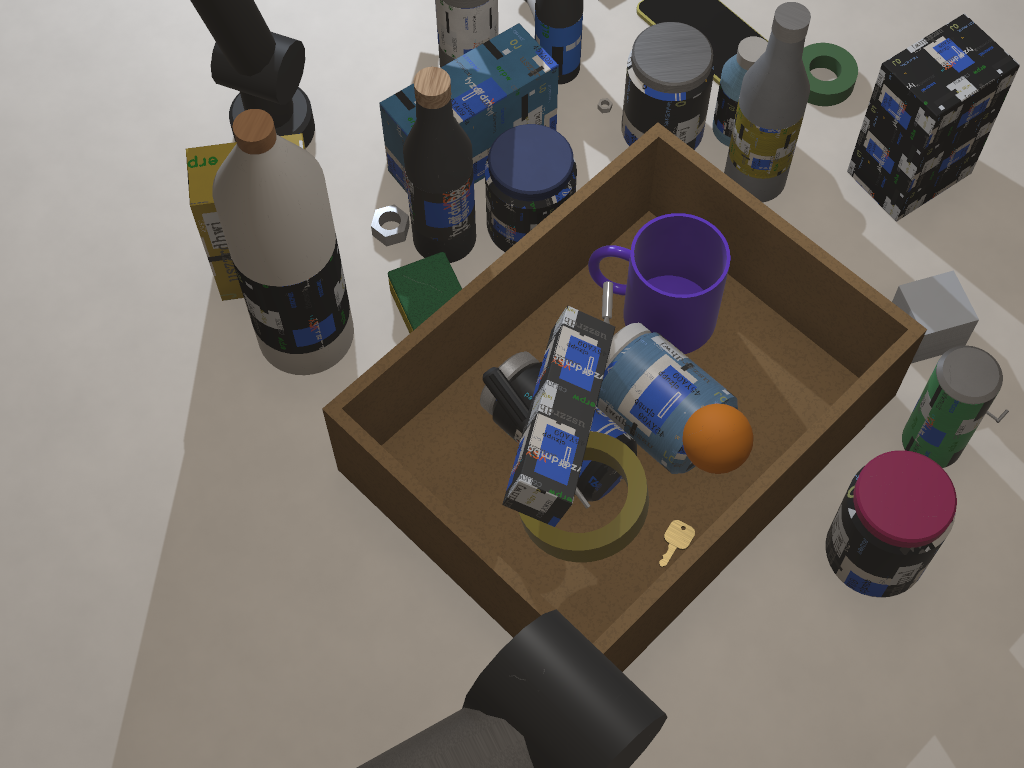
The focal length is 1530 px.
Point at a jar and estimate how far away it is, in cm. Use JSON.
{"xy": [656, 393], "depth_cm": 127.5}
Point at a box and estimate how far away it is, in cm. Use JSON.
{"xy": [931, 116], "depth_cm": 131.5}
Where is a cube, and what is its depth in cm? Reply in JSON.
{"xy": [938, 313], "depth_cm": 134.5}
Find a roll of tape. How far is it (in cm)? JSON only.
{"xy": [617, 529], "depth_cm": 120.2}
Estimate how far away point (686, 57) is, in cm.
139.5
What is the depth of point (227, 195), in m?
1.169
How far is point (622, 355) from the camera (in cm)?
129.0
